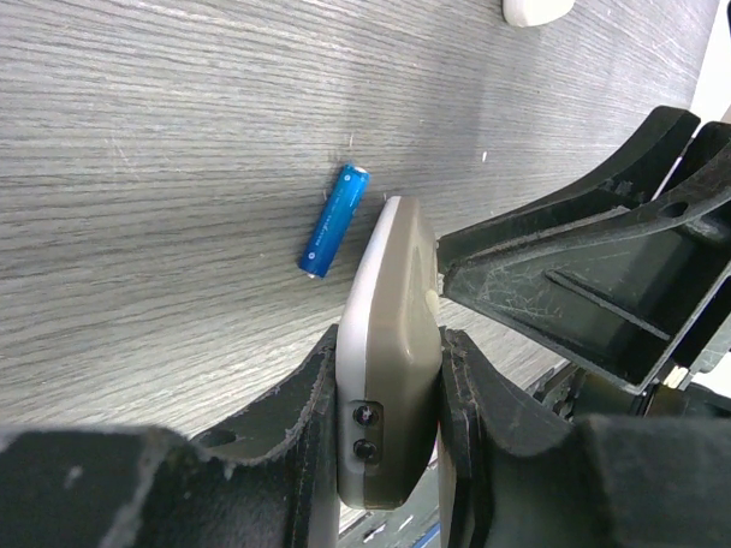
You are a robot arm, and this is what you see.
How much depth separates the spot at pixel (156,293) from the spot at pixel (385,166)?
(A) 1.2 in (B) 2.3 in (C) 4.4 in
B
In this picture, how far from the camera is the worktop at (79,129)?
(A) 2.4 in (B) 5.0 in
B
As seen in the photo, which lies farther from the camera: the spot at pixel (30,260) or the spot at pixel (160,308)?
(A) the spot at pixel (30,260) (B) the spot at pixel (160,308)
B
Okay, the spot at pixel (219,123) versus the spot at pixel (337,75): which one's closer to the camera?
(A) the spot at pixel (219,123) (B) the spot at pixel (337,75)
A
